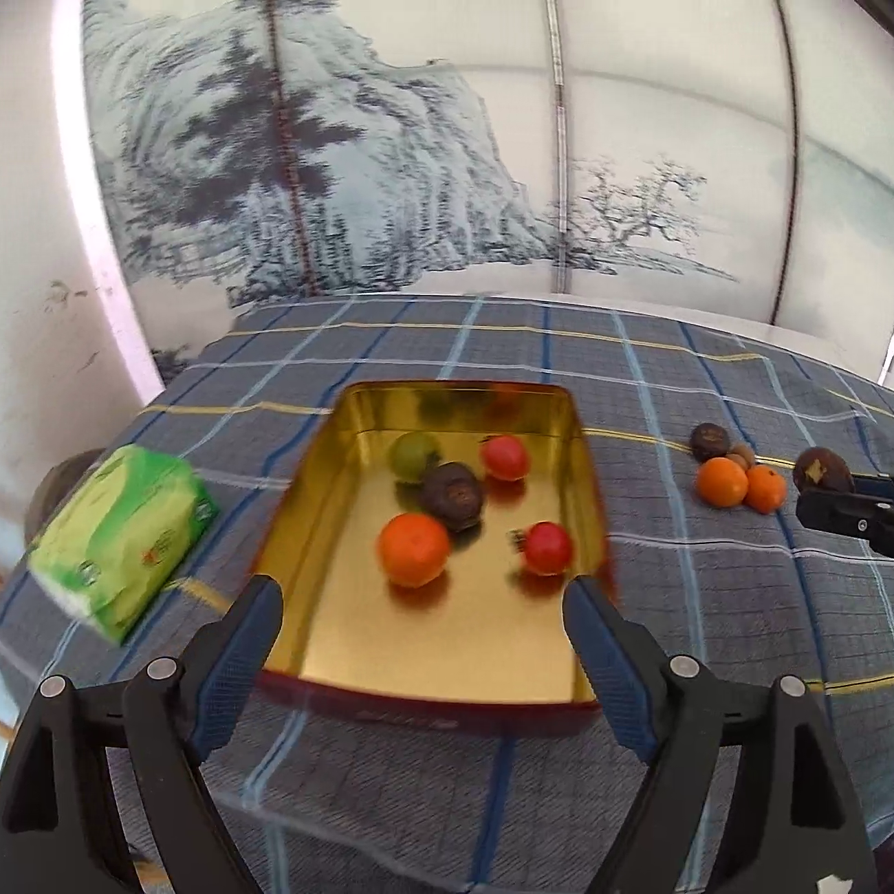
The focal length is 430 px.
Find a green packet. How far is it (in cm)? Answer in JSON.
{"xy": [120, 540], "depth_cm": 21.4}
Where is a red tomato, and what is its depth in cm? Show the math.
Position in the image: (503, 458)
Opposite edges: (498, 435), (512, 483)
Apparent size = sqrt((512 - 498)**2 + (483 - 435)**2) = 50 px
Actual size ~ 3.4 cm
Depth = focal length * actual size / apparent size = 430 * 3.4 / 50 = 29.2 cm
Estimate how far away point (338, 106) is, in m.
0.535
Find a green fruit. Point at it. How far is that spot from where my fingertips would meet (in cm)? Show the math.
Where the fingertips would meet: at (422, 578), depth ~ 13.1 cm
Green fruit: at (414, 452), depth ~ 28.6 cm
Forward = object depth - fingertip depth = 28.6 - 13.1 = 15.5 cm
Right of the fingertips ~ -0.6 cm
Down from the fingertips ~ -4.5 cm
Straight-line distance = sqrt(forward**2 + right**2 + down**2) = sqrt(15.5**2 + (-0.6)**2 + (-4.5)**2) = 16.2 cm
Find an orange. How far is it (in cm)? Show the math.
Position in the image: (412, 549)
Opposite edges: (396, 516), (429, 583)
Apparent size = sqrt((429 - 396)**2 + (583 - 516)**2) = 75 px
Actual size ~ 4.1 cm
Depth = focal length * actual size / apparent size = 430 * 4.1 / 75 = 23.5 cm
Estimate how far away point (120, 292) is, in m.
0.778
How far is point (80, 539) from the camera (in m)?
0.203
